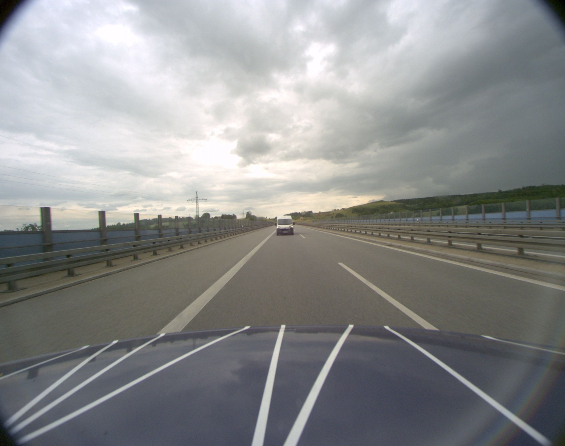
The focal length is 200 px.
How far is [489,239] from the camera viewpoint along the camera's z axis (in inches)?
272

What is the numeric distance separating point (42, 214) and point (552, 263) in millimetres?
15554

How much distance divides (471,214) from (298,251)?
992 inches

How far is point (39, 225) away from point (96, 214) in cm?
195

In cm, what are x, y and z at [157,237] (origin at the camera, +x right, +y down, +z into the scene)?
(-768, 87, 1235)

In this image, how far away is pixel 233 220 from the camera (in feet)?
99.9

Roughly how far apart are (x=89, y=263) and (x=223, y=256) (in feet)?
16.2

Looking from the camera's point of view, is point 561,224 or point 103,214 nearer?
point 103,214

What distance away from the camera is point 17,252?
5.73 m

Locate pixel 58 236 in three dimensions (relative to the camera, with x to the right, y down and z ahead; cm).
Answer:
(-777, 47, 697)

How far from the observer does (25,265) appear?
508cm

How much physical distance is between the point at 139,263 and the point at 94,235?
2.00 metres

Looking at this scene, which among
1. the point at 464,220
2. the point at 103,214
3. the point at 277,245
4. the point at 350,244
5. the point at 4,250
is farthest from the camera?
the point at 464,220

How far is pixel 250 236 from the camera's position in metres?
25.3

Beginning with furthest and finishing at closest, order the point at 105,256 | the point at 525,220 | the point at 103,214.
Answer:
the point at 525,220 > the point at 103,214 > the point at 105,256

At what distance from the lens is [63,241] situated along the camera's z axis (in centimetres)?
715

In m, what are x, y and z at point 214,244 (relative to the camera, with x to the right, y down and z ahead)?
(-5.55, 1.74, 16.24)

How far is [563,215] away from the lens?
15884 mm

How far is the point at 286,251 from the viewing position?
11.2 m

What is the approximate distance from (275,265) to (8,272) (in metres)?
6.94

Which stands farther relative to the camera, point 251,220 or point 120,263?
point 251,220

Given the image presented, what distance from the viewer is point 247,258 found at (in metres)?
9.61

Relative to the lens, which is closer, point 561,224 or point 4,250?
point 4,250
